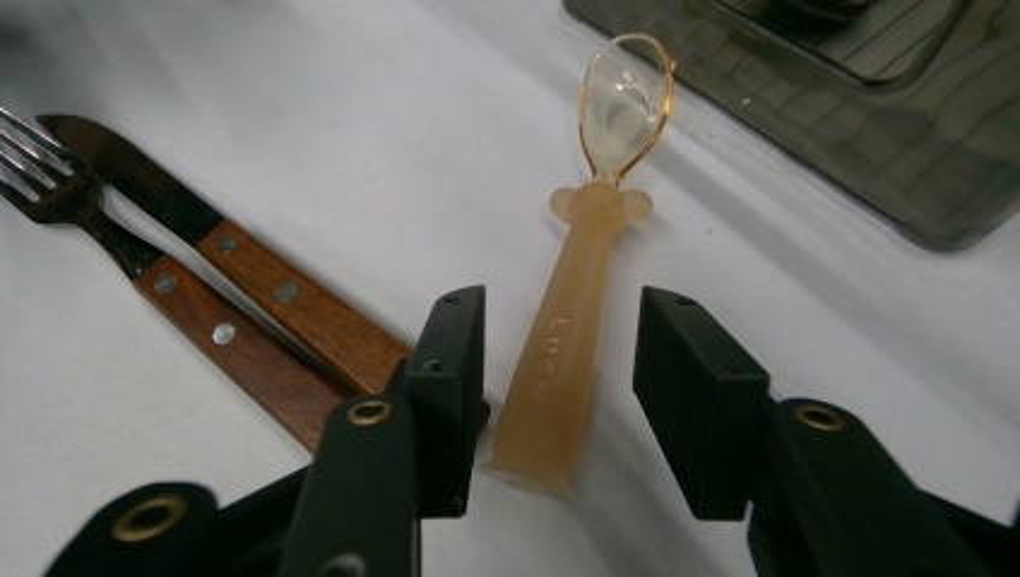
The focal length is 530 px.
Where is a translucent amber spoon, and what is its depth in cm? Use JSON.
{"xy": [629, 82], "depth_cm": 16.7}
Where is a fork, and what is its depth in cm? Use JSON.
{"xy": [58, 195], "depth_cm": 17.0}
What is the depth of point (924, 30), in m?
0.10
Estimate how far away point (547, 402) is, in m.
0.11
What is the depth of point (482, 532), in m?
0.11
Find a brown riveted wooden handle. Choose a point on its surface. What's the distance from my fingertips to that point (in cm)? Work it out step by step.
Where the fingertips would meet: pixel (550, 319), depth ≈ 11.2 cm
Brown riveted wooden handle: pixel (342, 337), depth ≈ 12.5 cm
Ahead = object depth - fingertip depth = 12.5 - 11.2 = 1.3 cm
Right of the fingertips ≈ -4.9 cm
Down from the fingertips ≈ 0.5 cm
Total distance = sqrt(ahead^2 + right^2 + down^2) = sqrt(1.3^2 + (-4.9)^2 + 0.5^2) = 5.1 cm
